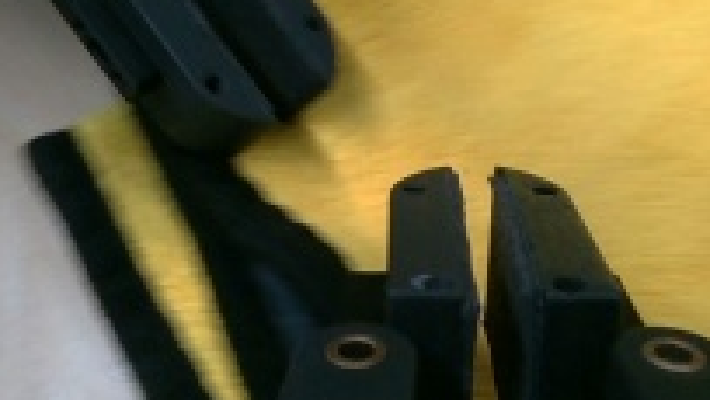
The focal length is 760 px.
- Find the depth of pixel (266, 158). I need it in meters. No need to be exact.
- That's 0.15m.
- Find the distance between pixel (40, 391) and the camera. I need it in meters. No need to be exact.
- About 0.15m.
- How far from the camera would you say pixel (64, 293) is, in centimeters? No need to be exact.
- It's roughly 16cm from the lens.
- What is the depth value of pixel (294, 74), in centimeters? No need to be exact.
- 14cm or so.
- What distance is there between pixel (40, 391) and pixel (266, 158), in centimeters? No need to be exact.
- I get 6cm.
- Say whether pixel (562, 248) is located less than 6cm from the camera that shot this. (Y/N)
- N
